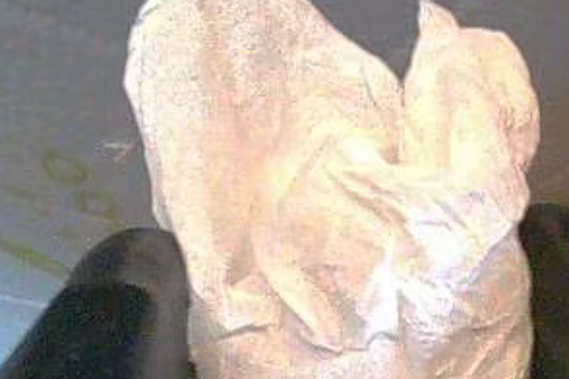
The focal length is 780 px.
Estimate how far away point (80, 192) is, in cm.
25.6
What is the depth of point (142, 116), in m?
0.09
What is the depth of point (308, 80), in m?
0.09
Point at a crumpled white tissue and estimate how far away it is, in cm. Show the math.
Pixel: (343, 263)
Edges: (174, 235), (516, 245)
Size in pixels = √((516 - 174)² + (245 - 235)²) = 342 px
Actual size ≈ 3.8 cm
Depth = focal length · actual size / size in pixels = 780 · 3.8 / 342 = 8.7 cm
